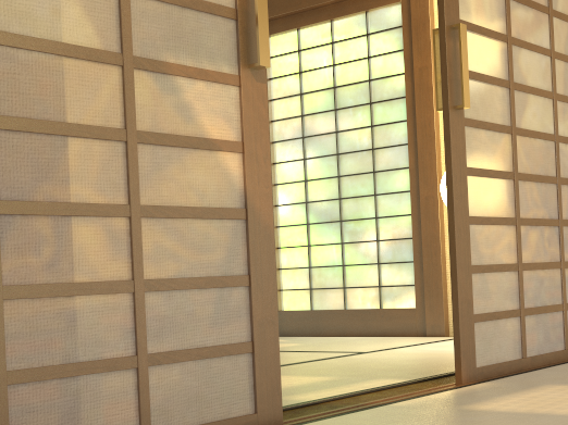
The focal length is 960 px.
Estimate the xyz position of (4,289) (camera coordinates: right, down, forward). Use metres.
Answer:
(-0.58, 0.17, 2.10)

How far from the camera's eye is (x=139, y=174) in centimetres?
239

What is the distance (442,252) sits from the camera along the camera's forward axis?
19.3 feet

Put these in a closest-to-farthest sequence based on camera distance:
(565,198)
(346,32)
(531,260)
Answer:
(531,260) < (565,198) < (346,32)

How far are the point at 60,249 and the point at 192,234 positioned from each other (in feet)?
1.28

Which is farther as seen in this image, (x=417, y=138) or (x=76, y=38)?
(x=417, y=138)

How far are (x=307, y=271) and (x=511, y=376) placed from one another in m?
3.28

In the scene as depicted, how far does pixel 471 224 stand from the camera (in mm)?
3497

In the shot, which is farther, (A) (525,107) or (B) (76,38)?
(A) (525,107)

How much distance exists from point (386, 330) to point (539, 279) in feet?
7.90

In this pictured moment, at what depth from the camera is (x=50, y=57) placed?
2.24m

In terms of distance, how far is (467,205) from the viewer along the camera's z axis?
11.4ft

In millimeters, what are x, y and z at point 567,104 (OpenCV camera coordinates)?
(1237, -473, 4153)

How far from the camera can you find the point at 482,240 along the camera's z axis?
355cm

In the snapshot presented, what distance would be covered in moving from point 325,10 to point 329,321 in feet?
6.87

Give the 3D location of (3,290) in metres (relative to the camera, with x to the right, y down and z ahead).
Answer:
(-0.59, 0.17, 2.10)

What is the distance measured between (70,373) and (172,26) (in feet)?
2.98

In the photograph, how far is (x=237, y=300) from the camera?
260 centimetres

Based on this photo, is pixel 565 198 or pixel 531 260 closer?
pixel 531 260

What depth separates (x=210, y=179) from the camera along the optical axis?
2562 mm

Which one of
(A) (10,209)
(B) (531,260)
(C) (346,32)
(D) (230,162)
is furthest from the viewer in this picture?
(C) (346,32)

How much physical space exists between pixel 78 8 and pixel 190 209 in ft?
1.80

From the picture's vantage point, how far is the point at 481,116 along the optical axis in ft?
11.8
